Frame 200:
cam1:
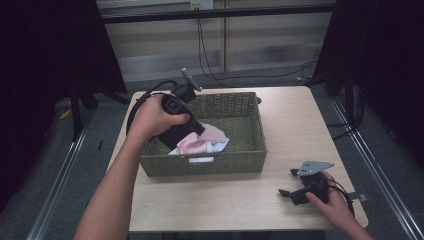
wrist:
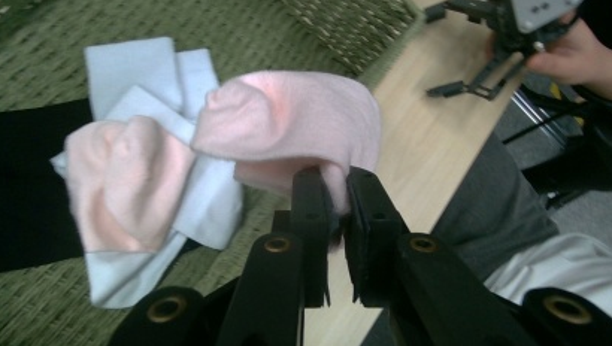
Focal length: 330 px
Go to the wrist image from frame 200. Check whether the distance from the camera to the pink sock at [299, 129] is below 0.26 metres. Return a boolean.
True
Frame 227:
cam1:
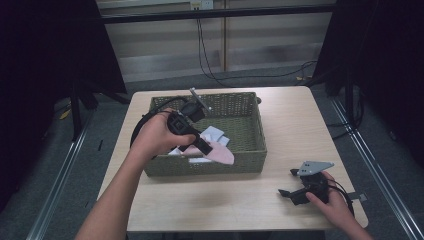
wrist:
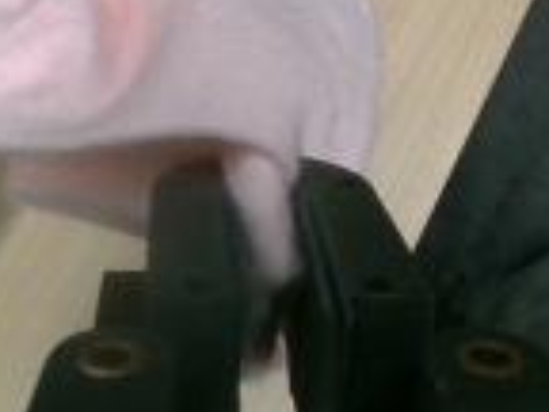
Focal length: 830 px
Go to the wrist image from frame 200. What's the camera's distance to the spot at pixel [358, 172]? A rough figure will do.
About 0.11 metres.
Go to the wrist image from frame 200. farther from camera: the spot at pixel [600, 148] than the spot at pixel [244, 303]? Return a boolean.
True
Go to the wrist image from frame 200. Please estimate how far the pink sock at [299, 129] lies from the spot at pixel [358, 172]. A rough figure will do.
About 0.03 metres.
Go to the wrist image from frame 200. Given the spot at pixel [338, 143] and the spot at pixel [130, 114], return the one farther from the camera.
The spot at pixel [130, 114].
